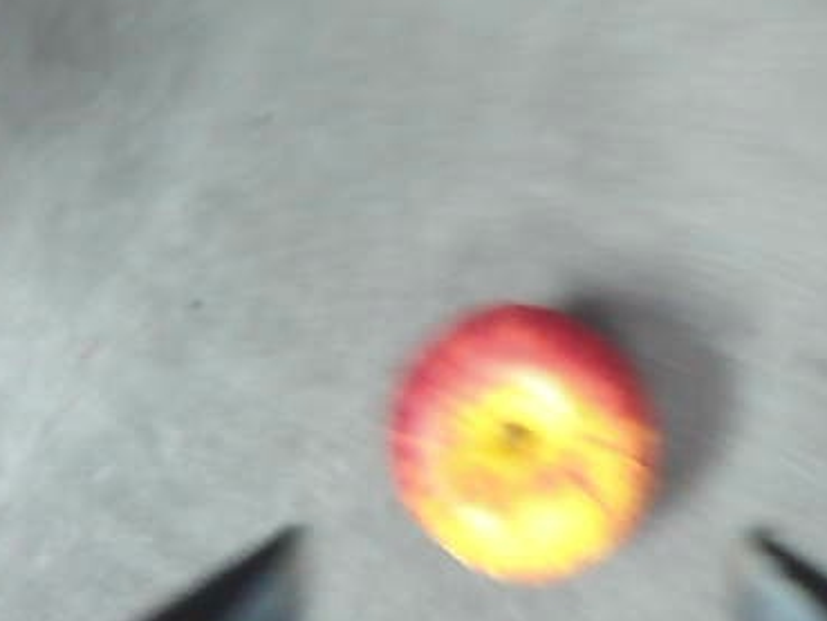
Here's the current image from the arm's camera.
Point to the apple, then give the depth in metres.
column 525, row 442, 0.28m
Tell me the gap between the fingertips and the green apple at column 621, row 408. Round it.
not in this picture
